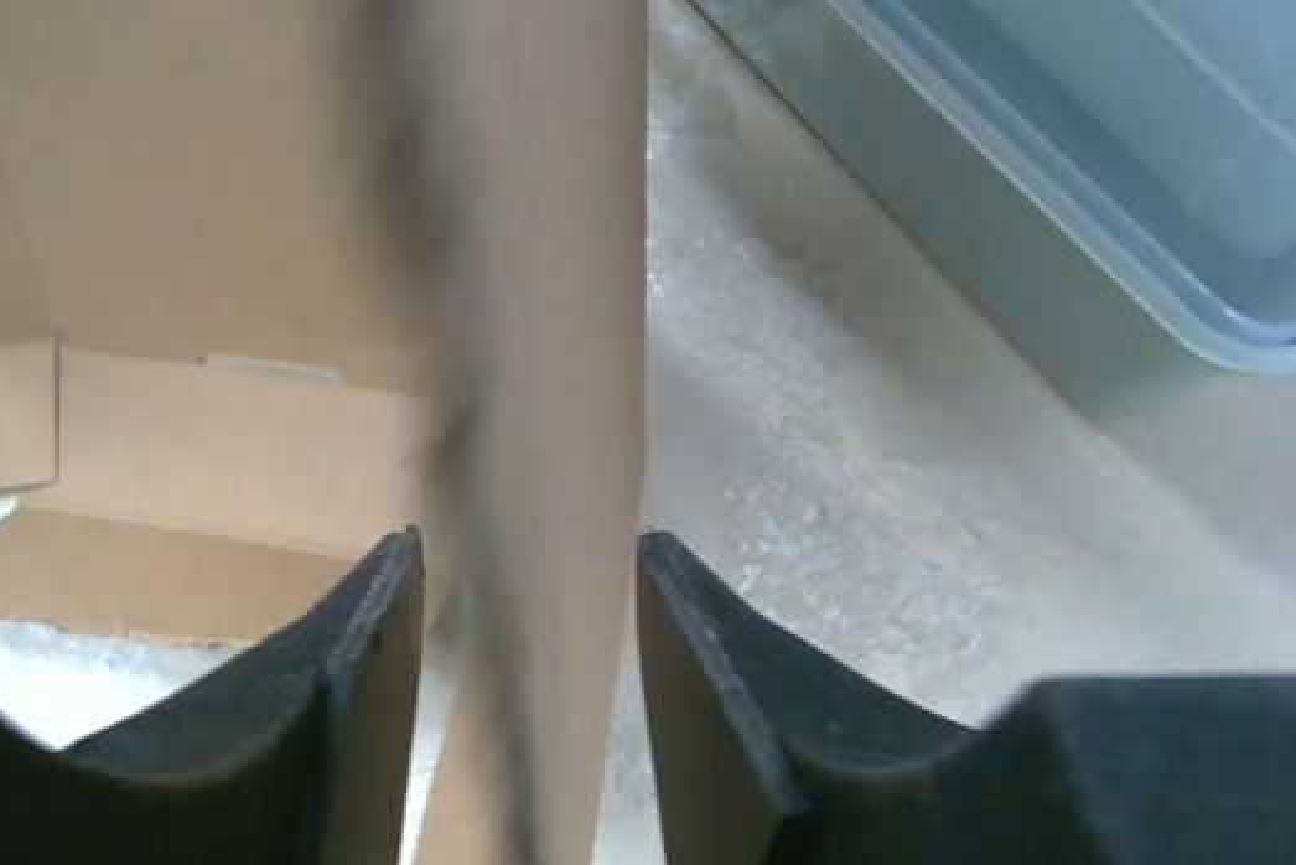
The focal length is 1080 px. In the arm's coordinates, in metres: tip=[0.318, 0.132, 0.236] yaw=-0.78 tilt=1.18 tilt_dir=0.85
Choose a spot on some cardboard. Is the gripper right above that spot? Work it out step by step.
Cardboard: pixel (68, 211)
Spot straight below the gripper: (638, 651)
Error right in the picture: about -0.179 m
Error up in the picture: about 0.137 m
Picture right, in the arm's axes = (cos(yaw), sin(yaw)) = (cos(-0.78), sin(-0.78)) = (0.711, -0.703)
Picture up, in the arm's axes = (-sin(yaw), cos(yaw)) = (0.703, 0.711)
Move = error right * picture right + error up * picture up = -0.179 * (0.711, -0.703) + 0.137 * (0.703, 0.711) = (-0.031, 0.223) m
New position = tip + move = (0.318, 0.132) + (-0.031, 0.223) = (0.287, 0.355) m
Distance to move = sqrt((-0.031)^2 + 0.223^2) = 0.225 m
Lined up (within 0.02 m)? 0.225 >= 0.02, so no
